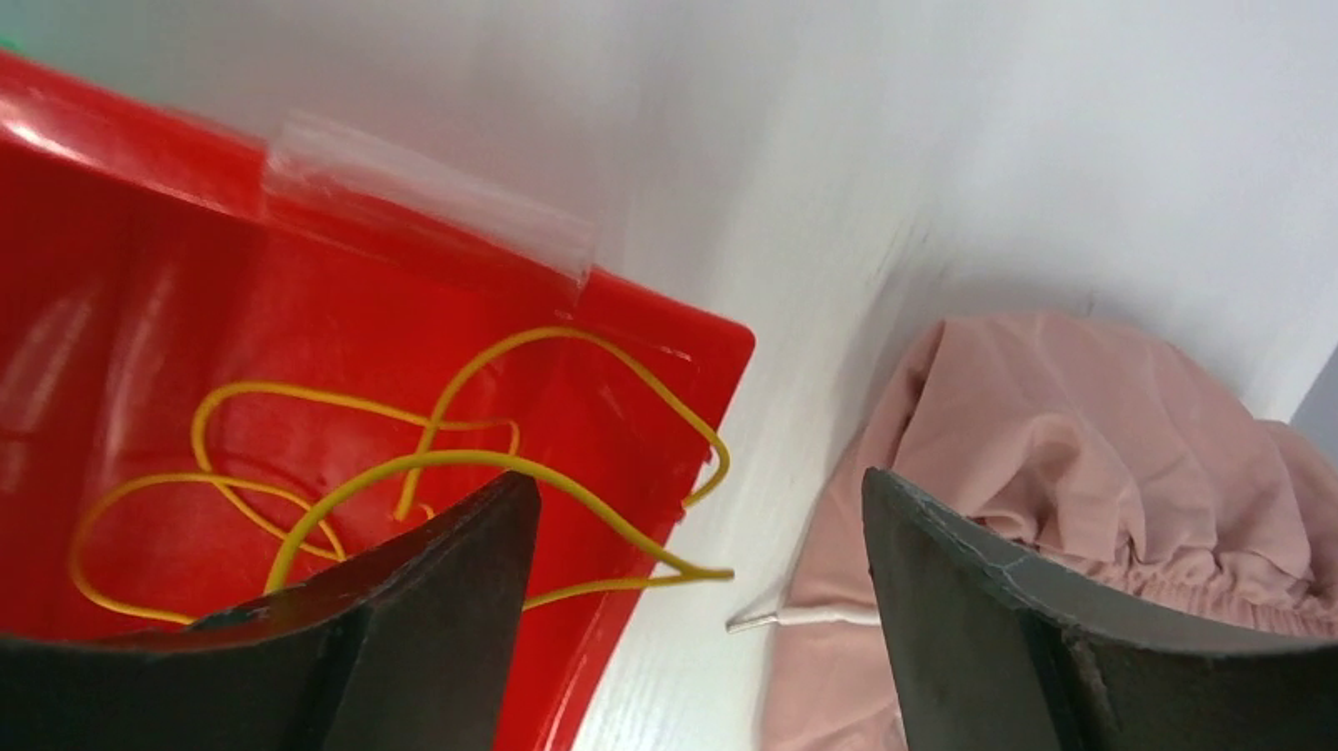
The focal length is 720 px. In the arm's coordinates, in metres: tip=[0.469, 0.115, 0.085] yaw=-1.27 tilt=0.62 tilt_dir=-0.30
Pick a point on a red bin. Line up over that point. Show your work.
Red bin: at (100, 250)
Spot straight below the gripper: (695, 483)
Error right in the image ≈ -0.108 m
Error up in the image ≈ 0.045 m
Image right, in the arm's axes = (cos(yaw), sin(yaw)) = (cos(-1.27), sin(-1.27)) = (0.296, -0.955)
Image up, in the arm's axes = (-sin(yaw), cos(yaw)) = (0.955, 0.296)
Move = error right * image right + error up * image up = -0.108 * (0.296, -0.955) + 0.045 * (0.955, 0.296) = (0.011, 0.116) m
Goal = tip + move = (0.469, 0.115) + (0.011, 0.116) = (0.480, 0.231) m
Distance to move = sqrt(0.011^2 + 0.116^2) = 0.117 m
Lined up before moving (within 0.02 m)? 0.117 >= 0.02, so no
